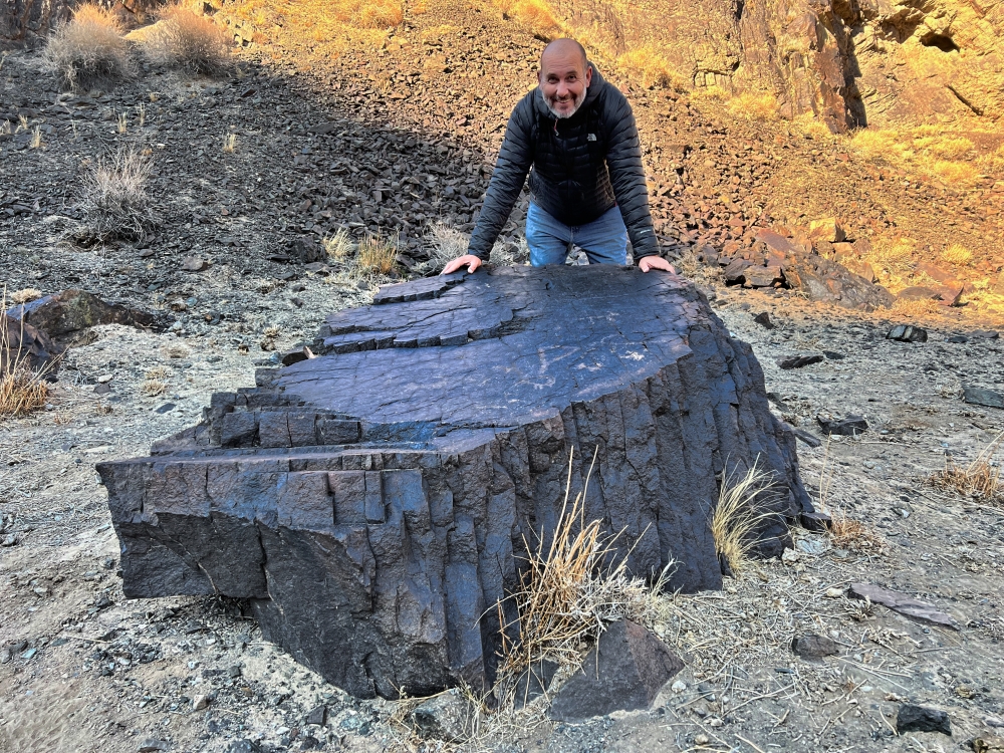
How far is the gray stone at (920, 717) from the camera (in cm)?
211.3
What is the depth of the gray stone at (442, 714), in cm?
211.5
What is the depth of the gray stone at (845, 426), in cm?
505.1
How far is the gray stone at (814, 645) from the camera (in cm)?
247.9
